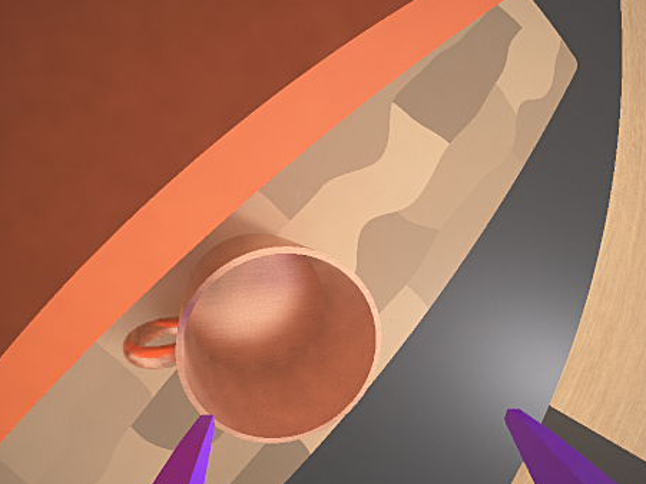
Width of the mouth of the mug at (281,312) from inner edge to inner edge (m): 0.081m
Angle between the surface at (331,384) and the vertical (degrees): 0°
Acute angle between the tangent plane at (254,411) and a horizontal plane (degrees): 90°
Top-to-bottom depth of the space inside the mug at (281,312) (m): 0.072m
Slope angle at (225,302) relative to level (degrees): 0°
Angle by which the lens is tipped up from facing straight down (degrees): 19°
